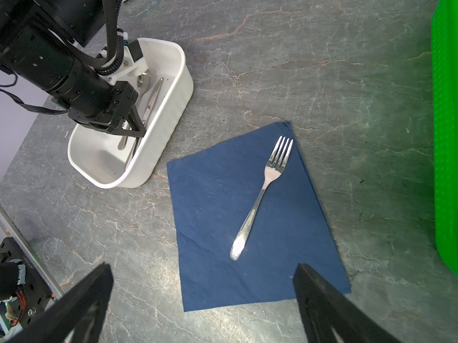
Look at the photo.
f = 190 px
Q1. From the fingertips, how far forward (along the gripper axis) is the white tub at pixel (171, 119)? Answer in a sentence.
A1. The remaining forward travel before the fingers are even with the white tub at pixel (171, 119) is 0.255m.

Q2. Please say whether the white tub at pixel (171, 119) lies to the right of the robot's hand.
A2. nope

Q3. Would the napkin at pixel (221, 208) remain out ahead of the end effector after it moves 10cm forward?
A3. yep

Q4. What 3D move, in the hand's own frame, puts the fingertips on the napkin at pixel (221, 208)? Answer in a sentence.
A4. Using the gripper's own axes, the move from the fingertips to the napkin at pixel (221, 208) is 0.031m right, 0.089m down and 0.159m forward.

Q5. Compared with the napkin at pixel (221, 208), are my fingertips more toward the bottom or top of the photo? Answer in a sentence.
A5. The fingertips are nearer the bottom of the photo than the napkin at pixel (221, 208).

